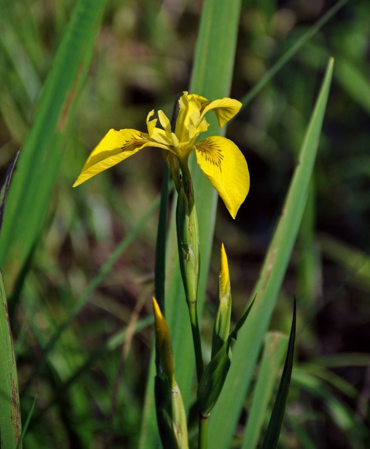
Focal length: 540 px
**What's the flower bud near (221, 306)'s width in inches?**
0.3 inches

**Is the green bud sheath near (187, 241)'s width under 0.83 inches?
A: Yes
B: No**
A: Yes

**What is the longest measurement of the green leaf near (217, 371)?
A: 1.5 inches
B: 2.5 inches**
B: 2.5 inches

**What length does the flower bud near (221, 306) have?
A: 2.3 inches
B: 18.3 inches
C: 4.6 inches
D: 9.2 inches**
A: 2.3 inches

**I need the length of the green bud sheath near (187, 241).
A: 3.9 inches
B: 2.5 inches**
B: 2.5 inches

